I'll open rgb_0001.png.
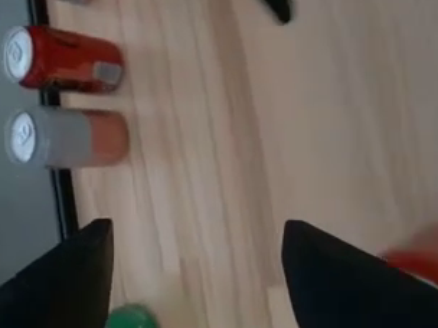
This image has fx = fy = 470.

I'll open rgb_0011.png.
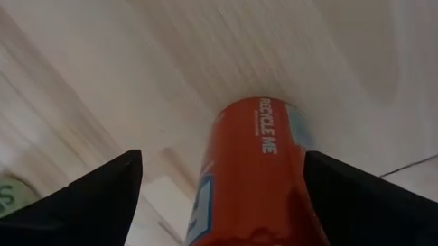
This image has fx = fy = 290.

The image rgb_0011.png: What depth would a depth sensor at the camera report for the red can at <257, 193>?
4.5 inches.
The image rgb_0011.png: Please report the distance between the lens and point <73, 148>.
11.1 inches.
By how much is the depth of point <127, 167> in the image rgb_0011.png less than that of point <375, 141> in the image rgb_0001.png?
9.6 inches.
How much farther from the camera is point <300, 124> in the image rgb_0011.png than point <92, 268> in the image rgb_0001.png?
3.5 inches.
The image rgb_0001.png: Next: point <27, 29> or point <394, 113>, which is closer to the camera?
Point <394, 113>.
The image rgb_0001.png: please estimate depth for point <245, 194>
17.3 inches.
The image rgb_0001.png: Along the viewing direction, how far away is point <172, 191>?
19.2 inches.
